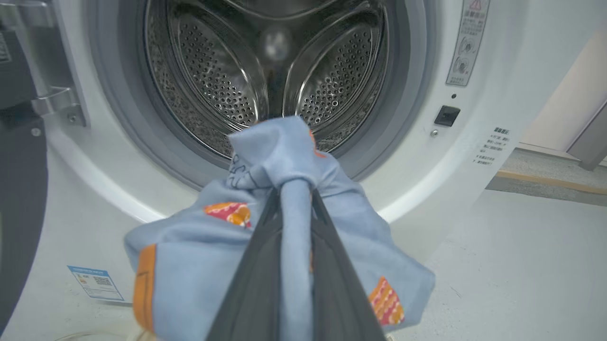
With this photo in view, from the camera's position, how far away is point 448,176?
288 mm

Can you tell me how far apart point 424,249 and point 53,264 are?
2.051 ft

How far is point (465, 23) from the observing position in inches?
8.13

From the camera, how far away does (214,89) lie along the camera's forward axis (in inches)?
23.76

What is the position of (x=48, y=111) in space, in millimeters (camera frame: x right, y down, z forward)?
(-241, -51, 210)

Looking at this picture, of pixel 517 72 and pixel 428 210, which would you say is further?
pixel 428 210

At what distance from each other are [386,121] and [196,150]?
259 mm

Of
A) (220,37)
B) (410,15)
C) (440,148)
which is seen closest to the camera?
(410,15)

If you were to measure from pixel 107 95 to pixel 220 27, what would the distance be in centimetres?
38.0

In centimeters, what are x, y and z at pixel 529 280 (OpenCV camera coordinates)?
(71.4, 36.2, 69.0)

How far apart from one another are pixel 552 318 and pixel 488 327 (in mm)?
228

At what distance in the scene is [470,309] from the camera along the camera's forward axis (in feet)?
1.929

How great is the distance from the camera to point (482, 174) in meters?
0.289

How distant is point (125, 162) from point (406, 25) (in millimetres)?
342

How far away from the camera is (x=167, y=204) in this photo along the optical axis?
32.2cm

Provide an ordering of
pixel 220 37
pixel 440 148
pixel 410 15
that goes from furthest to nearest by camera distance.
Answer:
pixel 220 37 → pixel 440 148 → pixel 410 15

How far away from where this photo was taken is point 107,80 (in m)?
0.223

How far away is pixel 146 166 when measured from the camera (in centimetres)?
28.5

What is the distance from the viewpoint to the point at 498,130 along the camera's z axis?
25.3 centimetres

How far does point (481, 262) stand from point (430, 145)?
27.53 inches

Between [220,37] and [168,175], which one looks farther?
[220,37]

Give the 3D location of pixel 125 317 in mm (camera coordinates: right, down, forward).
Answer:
(-359, 313, 459)

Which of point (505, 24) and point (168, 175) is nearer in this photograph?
point (505, 24)
